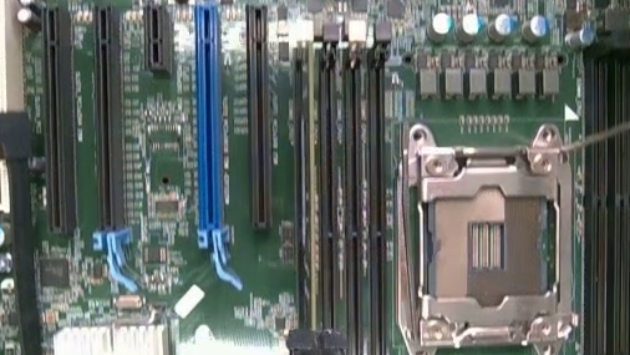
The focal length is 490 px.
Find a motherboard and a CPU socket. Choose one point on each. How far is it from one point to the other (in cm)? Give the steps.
Motherboard: at (306, 111), depth: about 20.6 cm
CPU socket: at (483, 260), depth: about 20.9 cm
Gap across the image: about 9.9 cm
Depth gap = 20.9 - 20.6 = 0.3 cm
Total distance = sqrt(gap across the image^2 + depth gap^2) = sqrt(9.9^2 + 0.3^2) = 9.9 cm
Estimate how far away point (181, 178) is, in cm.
20.6
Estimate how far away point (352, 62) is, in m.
0.200
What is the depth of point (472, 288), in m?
0.209
